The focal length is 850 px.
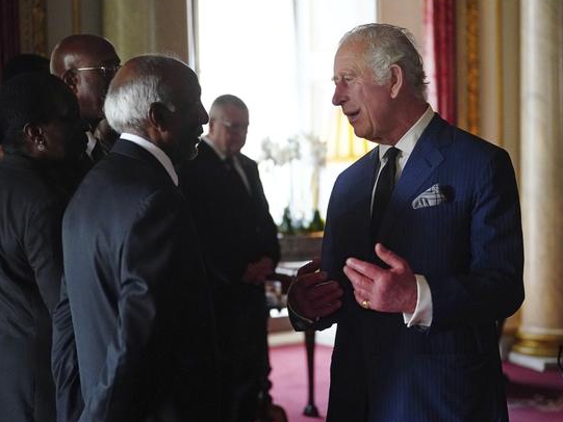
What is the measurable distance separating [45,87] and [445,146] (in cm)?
119

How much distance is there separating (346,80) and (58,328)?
3.41 ft

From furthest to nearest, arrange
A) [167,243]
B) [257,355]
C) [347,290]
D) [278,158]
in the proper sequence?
[278,158] → [257,355] → [347,290] → [167,243]

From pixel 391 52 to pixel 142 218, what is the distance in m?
0.84

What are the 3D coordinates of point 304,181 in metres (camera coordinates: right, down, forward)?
(0.23, -0.30, 8.52)

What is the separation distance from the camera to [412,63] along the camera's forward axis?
2319mm

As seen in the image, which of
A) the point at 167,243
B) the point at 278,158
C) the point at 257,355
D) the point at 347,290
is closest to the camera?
the point at 167,243

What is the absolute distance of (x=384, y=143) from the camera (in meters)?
2.39

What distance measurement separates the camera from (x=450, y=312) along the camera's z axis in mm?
2011

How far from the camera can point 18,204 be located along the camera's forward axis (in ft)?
7.85

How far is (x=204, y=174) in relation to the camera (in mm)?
4882

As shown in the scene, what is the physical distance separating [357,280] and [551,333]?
5.69m

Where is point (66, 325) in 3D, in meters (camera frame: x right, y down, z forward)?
(-0.58, 0.31, 2.29)

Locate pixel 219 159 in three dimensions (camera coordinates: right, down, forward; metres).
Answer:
(-0.38, -0.31, 5.11)

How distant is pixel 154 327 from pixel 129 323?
0.06 meters

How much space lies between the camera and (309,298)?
229 centimetres

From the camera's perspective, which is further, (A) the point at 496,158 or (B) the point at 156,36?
(B) the point at 156,36

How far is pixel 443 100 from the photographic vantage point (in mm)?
7481

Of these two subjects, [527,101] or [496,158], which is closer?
[496,158]

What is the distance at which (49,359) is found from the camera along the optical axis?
2457 millimetres

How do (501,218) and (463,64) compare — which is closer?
(501,218)

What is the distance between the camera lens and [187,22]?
555cm

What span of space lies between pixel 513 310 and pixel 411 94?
25.3 inches
